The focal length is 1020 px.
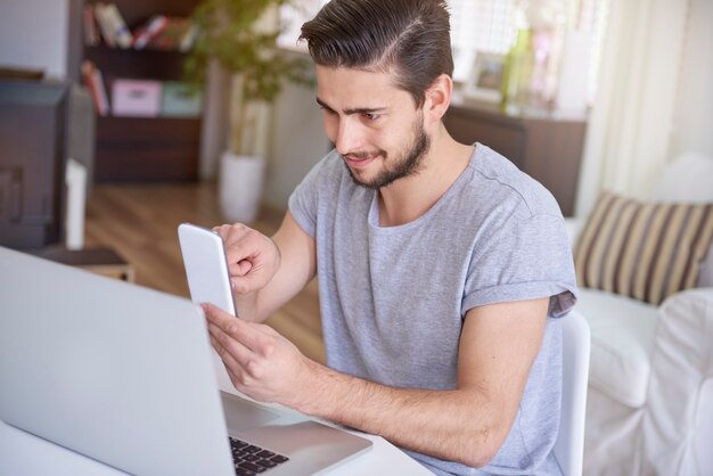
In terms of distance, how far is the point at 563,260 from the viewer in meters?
1.38

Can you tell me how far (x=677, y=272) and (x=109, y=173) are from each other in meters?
3.87

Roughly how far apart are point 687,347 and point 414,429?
4.72 feet

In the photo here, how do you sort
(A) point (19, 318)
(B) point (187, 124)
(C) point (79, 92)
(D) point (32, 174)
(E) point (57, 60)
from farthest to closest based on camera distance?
(B) point (187, 124), (C) point (79, 92), (E) point (57, 60), (D) point (32, 174), (A) point (19, 318)

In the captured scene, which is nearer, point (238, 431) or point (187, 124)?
point (238, 431)

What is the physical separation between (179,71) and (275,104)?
0.64m

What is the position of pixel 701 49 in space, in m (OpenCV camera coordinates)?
(1.12, -0.61, 3.32)

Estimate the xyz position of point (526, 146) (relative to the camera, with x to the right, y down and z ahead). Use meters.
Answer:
(0.59, -0.32, 3.51)

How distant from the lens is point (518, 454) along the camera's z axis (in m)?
1.43

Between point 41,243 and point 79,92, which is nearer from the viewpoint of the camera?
point 41,243

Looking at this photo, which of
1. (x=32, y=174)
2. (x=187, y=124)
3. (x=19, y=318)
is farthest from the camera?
(x=187, y=124)

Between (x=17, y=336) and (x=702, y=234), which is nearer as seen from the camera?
(x=17, y=336)

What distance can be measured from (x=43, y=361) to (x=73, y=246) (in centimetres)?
283

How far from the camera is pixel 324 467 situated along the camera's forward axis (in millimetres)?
1146

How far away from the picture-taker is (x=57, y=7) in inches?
157

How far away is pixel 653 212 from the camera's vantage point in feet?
9.90

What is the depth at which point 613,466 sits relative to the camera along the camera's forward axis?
265cm

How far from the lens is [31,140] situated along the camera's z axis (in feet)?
11.2

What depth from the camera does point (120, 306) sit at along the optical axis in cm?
96

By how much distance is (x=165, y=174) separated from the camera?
20.1 ft

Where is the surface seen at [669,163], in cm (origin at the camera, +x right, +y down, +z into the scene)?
(103, -24, 334)

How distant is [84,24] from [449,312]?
4693 mm

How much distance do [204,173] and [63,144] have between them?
2.93 m
